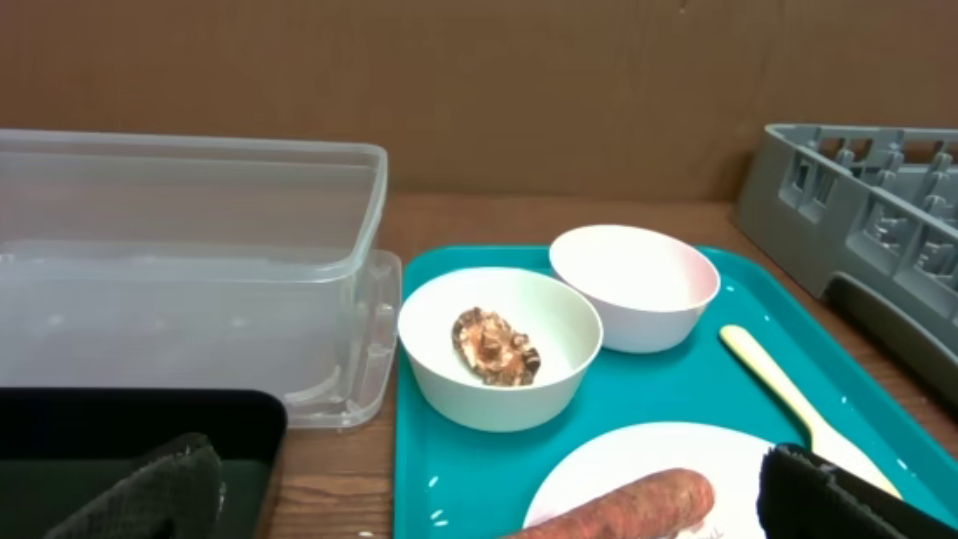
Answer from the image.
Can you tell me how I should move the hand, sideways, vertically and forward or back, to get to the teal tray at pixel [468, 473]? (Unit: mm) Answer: 12 mm to the left, then 156 mm down, then 147 mm forward
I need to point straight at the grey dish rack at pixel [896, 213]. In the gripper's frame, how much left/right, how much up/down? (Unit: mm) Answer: 293 mm to the right, then 74 mm down
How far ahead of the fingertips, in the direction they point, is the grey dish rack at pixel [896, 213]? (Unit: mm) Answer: roughly 312 mm
